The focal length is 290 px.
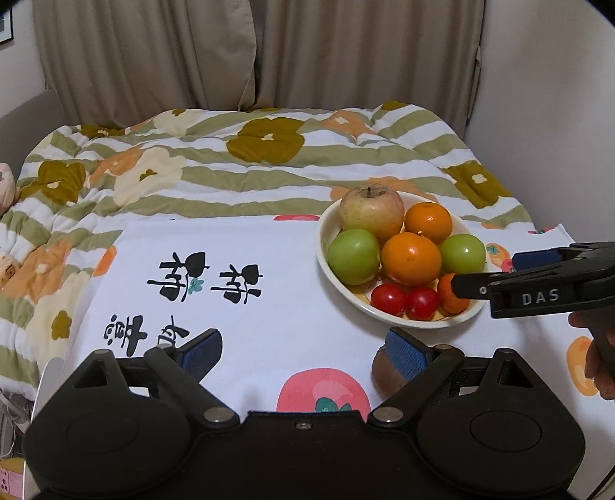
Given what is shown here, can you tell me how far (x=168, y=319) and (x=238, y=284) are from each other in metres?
0.082

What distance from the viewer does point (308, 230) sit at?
1.144ft

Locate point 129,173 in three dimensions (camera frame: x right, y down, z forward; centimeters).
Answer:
(-57.0, -30.6, 77.8)

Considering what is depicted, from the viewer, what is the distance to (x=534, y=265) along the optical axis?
0.196 meters

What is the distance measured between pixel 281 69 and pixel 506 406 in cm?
132.4

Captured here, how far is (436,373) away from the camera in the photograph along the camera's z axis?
0.260 ft

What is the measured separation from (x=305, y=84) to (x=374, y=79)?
1.053 feet

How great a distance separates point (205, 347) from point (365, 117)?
1.209 m

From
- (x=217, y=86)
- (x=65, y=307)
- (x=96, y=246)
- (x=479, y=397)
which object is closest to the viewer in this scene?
(x=479, y=397)

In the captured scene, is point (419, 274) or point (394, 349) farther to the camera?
point (419, 274)

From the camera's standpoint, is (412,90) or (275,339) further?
(412,90)

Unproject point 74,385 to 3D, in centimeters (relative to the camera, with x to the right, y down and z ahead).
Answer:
(-7.2, 3.8, 6.3)

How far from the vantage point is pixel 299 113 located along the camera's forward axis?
42.70 inches

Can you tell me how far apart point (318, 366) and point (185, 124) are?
113.1cm

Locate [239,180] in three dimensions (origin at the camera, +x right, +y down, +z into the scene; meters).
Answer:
(-0.175, -0.238, 0.751)

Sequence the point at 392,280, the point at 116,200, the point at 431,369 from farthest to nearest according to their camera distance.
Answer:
the point at 116,200
the point at 392,280
the point at 431,369

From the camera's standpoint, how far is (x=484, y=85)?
92.9 centimetres

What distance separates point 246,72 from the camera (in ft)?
2.994

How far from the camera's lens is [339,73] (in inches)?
41.77

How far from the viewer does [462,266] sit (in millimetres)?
258

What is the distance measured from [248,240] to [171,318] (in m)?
0.129

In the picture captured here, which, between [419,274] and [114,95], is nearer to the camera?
[419,274]

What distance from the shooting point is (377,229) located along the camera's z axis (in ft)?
0.906
